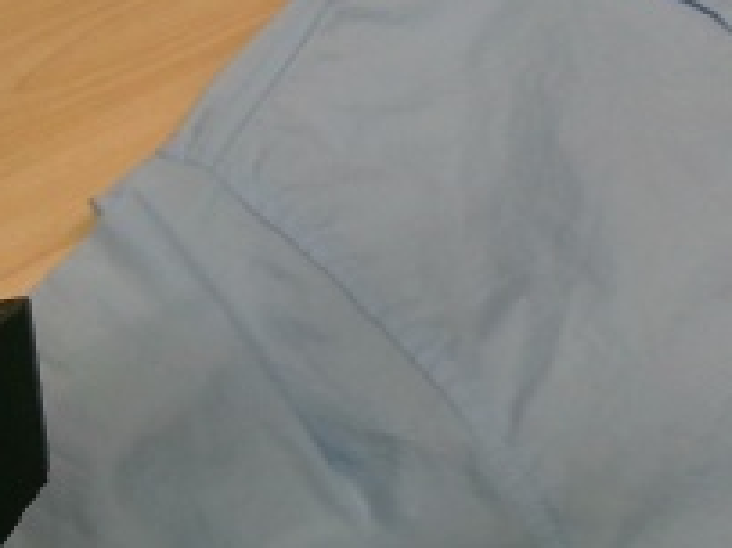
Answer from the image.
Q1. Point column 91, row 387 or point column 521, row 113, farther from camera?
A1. Point column 521, row 113 is more distant.

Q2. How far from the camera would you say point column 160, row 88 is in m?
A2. About 0.204 metres from the camera.

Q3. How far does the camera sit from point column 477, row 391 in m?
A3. 0.167 metres or so.

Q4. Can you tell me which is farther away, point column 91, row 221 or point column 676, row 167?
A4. Point column 676, row 167 is more distant.

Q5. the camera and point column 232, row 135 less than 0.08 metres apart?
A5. no

